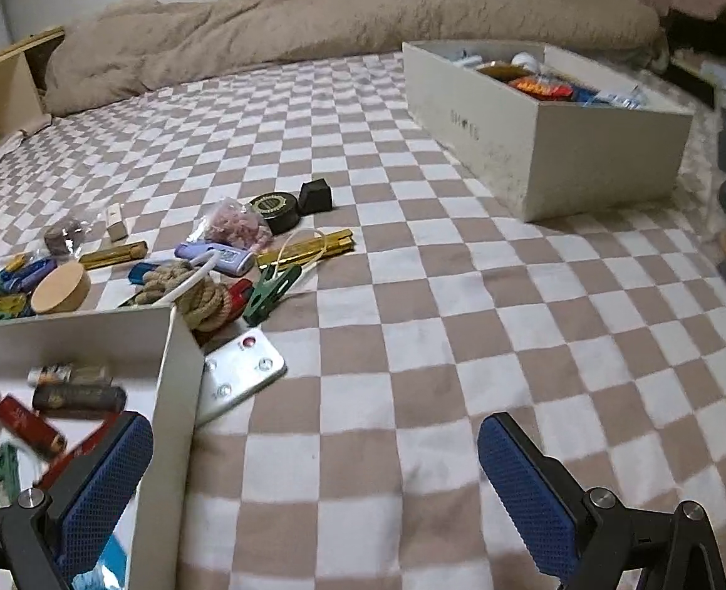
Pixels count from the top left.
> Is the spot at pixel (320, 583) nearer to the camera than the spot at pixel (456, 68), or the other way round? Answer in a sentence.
When the spot at pixel (456, 68) and the spot at pixel (320, 583) are compared by distance to the camera, the closer is the spot at pixel (320, 583).
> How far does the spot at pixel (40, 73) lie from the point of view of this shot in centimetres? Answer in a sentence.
The camera is separated from the spot at pixel (40, 73) by 76.7 cm.
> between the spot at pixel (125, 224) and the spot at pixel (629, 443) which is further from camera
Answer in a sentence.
Of the spot at pixel (125, 224) and the spot at pixel (629, 443), the one with the larger depth is the spot at pixel (125, 224).
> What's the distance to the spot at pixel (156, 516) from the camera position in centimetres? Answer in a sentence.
From the lens, the spot at pixel (156, 516) is about 12.8 cm away.
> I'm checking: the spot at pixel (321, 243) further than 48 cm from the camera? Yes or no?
No.
